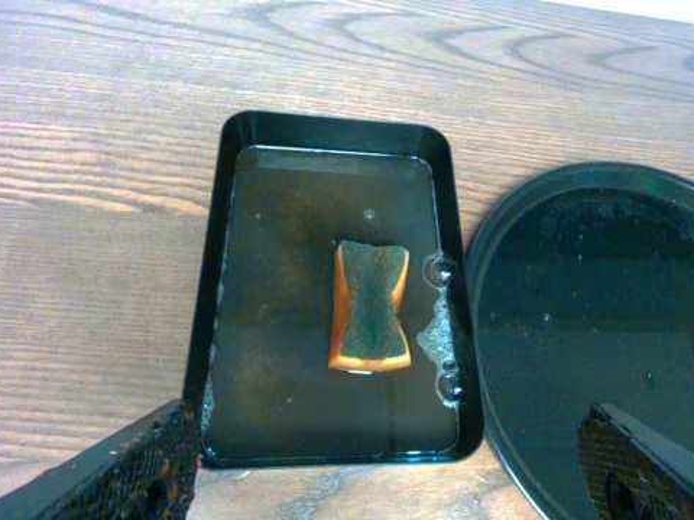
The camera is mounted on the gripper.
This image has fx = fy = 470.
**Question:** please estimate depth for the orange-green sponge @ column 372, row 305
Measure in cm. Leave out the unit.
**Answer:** 33.1

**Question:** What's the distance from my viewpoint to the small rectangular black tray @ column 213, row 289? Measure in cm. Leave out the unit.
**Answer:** 34.6

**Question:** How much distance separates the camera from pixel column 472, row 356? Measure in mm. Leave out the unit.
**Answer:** 326

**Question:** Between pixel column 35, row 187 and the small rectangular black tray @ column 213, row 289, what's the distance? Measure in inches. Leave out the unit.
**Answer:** 6.7

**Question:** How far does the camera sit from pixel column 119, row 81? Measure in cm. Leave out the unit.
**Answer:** 44.3

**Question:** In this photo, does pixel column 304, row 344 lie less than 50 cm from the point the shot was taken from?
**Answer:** Yes

